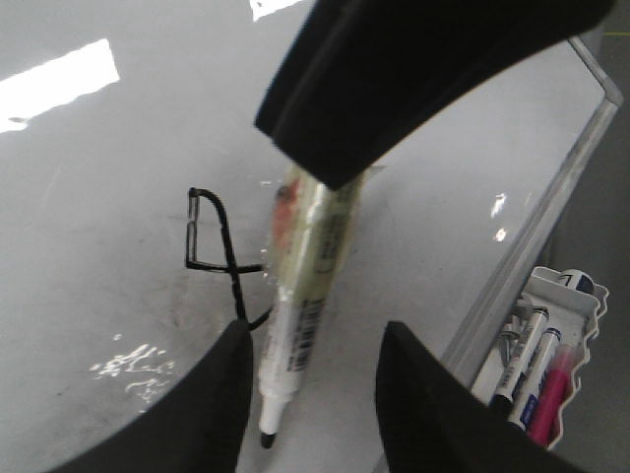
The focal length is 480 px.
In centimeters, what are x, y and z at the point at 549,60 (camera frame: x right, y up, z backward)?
(22.1, 14.7, -46.2)

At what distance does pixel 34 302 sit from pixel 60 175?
47 mm

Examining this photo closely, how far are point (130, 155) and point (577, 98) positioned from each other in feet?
1.406

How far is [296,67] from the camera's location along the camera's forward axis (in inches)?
4.74

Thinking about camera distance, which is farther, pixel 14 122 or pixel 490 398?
pixel 490 398

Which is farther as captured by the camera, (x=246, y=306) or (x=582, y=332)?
(x=582, y=332)

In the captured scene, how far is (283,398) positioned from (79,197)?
104mm

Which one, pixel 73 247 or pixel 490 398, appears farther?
pixel 490 398

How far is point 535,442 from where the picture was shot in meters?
0.070

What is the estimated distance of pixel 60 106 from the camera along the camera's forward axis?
0.617ft

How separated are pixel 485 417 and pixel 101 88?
0.615 ft

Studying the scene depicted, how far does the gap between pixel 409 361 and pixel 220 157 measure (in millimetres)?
150

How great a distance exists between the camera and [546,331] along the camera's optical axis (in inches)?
18.06

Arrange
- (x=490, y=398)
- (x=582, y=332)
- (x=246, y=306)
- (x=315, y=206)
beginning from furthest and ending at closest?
(x=582, y=332), (x=490, y=398), (x=246, y=306), (x=315, y=206)

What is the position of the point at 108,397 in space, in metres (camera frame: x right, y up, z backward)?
(-0.068, -0.060, -0.162)

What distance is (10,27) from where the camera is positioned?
189mm

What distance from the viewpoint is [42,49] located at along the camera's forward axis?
0.631 ft

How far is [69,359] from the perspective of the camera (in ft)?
0.524

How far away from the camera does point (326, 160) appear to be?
0.385 feet

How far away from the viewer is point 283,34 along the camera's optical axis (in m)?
0.271

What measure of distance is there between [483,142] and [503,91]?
0.233 feet

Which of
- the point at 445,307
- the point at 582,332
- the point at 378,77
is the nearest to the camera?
the point at 378,77

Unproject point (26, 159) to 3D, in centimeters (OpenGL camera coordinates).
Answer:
(-10.3, 2.1, -17.5)
